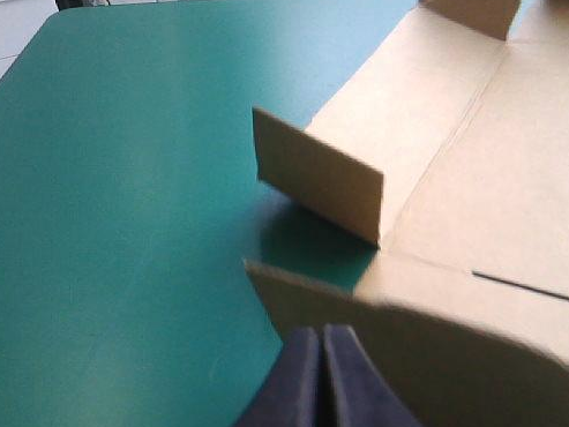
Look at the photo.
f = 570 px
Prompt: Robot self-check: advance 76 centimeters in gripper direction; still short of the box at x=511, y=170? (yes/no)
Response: No

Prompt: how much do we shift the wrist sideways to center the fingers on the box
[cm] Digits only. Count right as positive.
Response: +14.8

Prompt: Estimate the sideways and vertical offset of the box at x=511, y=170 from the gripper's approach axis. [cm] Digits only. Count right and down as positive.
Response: (+14.8, +4.4)

